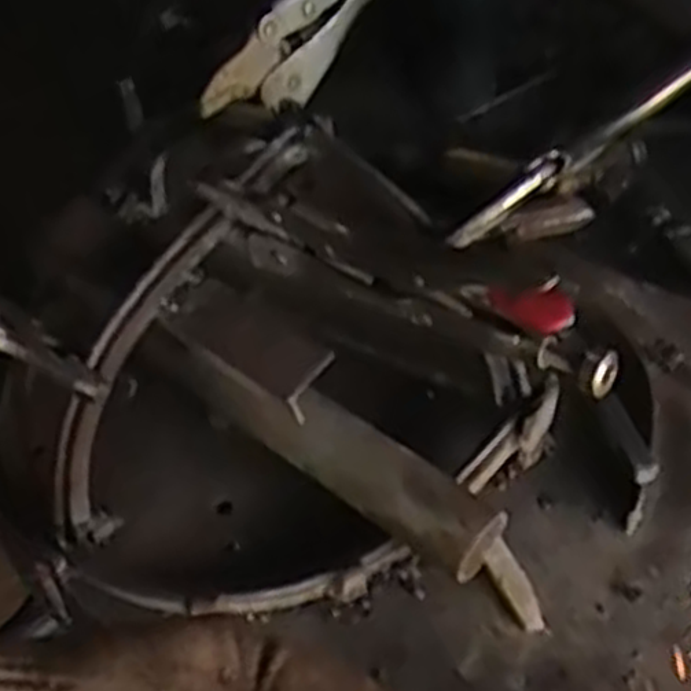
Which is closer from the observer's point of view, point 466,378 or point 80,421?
point 80,421

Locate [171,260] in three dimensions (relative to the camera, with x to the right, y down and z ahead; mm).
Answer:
(-70, -34, 406)

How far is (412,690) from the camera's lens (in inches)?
16.30

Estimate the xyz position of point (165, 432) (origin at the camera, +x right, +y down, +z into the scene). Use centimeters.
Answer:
(-8.6, 4.1, 48.8)

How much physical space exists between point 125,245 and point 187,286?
73 mm

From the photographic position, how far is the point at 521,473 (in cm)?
46.5

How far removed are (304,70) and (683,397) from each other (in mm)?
233

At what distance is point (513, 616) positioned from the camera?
426 millimetres

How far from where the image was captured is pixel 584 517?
45.1 cm

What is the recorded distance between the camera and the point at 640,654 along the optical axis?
41.6 centimetres

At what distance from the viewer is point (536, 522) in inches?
17.81

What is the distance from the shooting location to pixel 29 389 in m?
0.480

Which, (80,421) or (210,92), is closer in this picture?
(80,421)

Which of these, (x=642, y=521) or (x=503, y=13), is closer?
(x=642, y=521)

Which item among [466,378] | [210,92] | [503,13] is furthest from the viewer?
[503,13]

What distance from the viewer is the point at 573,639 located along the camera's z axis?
1.378 feet

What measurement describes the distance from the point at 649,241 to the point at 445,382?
0.160 m

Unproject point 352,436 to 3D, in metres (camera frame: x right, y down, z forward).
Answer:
(0.003, 0.038, 0.430)

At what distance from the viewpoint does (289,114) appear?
42.9 cm

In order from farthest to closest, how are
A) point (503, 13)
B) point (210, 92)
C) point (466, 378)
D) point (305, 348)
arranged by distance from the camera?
point (503, 13), point (466, 378), point (210, 92), point (305, 348)

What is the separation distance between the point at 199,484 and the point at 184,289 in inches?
4.15

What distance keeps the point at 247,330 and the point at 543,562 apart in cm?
16.2
